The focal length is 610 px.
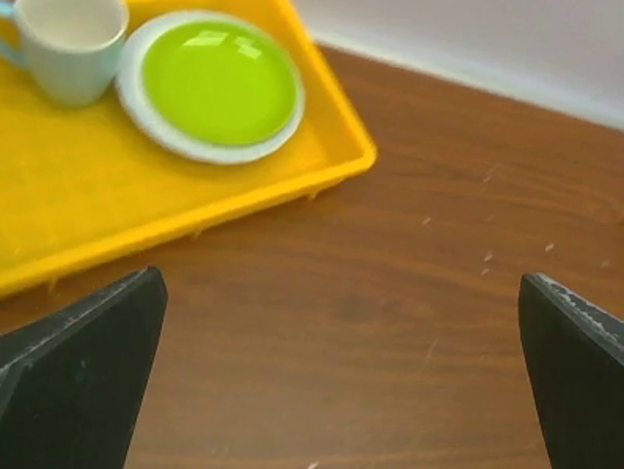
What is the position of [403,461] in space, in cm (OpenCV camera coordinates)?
(8.2, 20.2, 55.6)

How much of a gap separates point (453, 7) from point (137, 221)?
45.1cm

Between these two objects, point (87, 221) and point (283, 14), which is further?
point (283, 14)

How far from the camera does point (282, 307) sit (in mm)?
579

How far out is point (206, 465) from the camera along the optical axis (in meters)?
0.506

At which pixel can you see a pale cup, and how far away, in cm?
(73, 32), 53.5 cm

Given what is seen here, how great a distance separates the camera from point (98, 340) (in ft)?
0.390

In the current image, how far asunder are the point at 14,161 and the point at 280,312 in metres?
0.266

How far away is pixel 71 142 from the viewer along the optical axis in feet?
1.885

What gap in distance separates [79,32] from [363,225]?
323 millimetres

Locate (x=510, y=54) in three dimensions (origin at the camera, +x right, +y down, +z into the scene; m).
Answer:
(0.267, -0.242, 0.788)

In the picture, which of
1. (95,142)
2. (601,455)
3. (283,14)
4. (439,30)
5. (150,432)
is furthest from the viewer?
(439,30)

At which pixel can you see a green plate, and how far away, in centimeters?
[214,85], 61.7 centimeters

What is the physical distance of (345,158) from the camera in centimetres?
63.3

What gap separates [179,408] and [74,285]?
13.3cm

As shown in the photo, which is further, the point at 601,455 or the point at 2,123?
the point at 2,123

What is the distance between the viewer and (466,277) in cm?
65.9

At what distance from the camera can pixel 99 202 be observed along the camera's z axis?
561mm

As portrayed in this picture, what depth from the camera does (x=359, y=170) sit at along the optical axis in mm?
598
